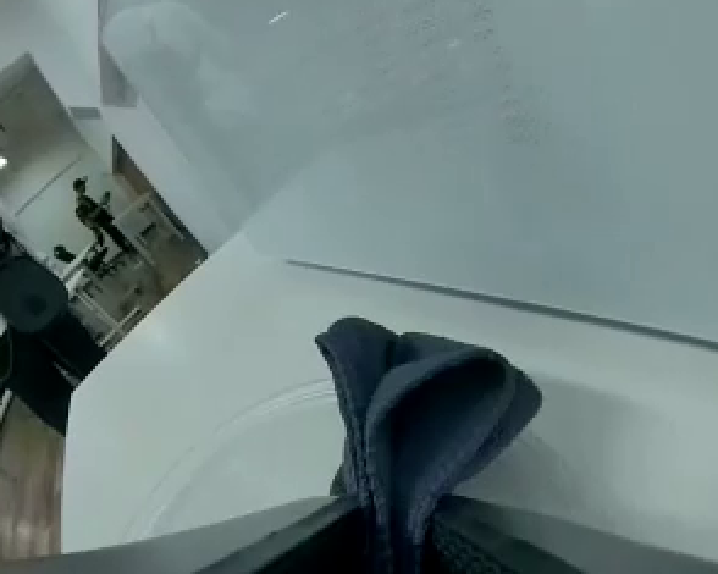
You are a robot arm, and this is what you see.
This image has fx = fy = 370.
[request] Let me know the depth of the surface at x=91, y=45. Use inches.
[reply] about 52.6 in
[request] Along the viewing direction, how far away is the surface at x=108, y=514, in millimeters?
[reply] about 233 mm
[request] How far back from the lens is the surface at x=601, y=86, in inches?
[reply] about 3.0 in
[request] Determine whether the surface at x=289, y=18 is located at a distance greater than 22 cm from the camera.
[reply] no
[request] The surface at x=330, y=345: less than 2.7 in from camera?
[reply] no
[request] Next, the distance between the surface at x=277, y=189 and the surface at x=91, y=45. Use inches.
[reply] about 74.9 in
